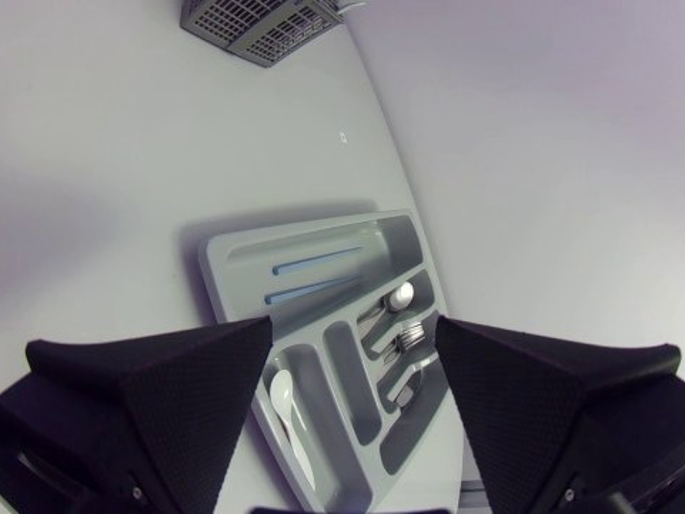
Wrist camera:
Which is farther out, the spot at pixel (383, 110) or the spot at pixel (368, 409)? The spot at pixel (383, 110)
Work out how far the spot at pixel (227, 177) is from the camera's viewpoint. 27.2 cm
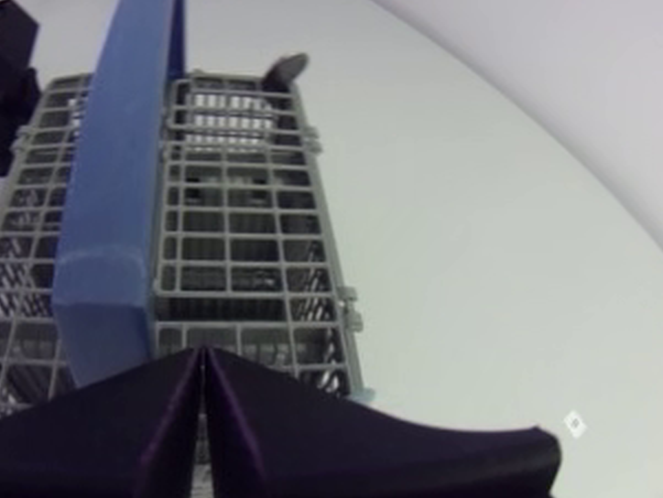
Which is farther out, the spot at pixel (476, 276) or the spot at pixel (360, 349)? The spot at pixel (476, 276)
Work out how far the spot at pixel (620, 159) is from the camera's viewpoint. 49.3 cm
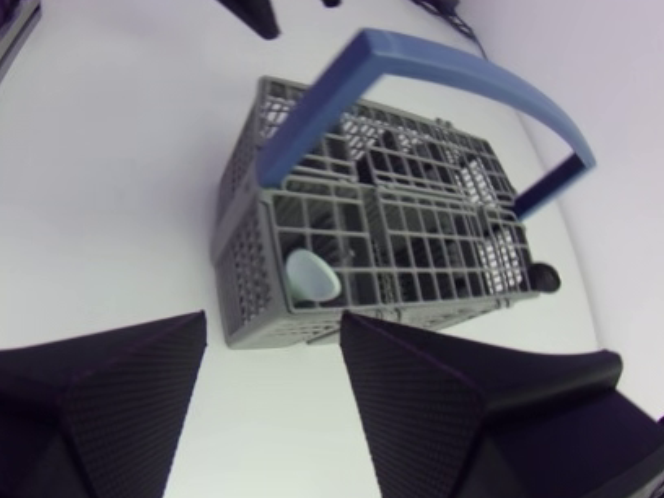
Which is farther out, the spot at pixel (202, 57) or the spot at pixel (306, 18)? The spot at pixel (306, 18)
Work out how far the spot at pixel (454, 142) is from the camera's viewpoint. 27.4 cm
